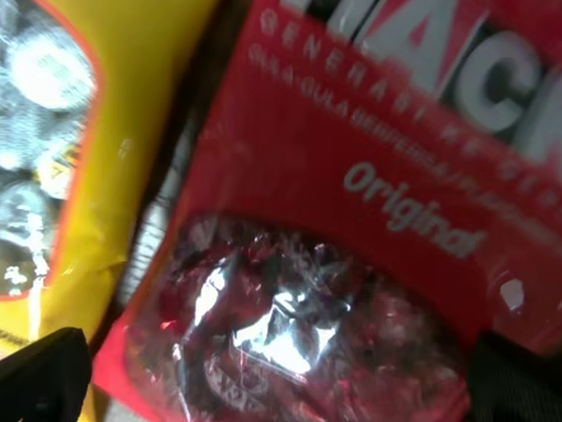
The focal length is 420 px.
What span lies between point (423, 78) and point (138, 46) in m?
0.058

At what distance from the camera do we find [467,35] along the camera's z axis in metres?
0.079

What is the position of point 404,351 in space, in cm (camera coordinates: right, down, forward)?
(2.8, 3.2, 9.4)

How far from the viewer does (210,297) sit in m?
0.097

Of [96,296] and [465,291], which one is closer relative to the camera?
[465,291]

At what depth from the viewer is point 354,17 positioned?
0.077 metres

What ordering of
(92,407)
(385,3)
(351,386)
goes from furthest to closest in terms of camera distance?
(92,407), (351,386), (385,3)

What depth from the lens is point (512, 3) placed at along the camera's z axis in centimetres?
7.9

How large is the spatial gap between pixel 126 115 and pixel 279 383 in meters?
0.073

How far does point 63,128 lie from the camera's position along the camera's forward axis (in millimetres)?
89

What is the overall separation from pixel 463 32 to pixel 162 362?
0.104 meters

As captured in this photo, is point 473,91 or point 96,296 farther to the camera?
point 96,296

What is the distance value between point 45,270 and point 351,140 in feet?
0.262

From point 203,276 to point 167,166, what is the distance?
0.035 meters

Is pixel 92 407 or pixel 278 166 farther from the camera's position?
pixel 92 407

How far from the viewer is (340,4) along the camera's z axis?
7.7 centimetres

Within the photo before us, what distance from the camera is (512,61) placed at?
0.080m

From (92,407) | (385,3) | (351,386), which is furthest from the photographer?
(92,407)

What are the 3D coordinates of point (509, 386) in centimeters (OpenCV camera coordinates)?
(4.4, 3.4, 8.0)

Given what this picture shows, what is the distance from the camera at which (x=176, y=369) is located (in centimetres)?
10.8

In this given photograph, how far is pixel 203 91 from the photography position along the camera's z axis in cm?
10.5

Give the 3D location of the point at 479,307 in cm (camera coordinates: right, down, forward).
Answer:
(4.3, 2.1, 8.9)

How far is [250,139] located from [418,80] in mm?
34
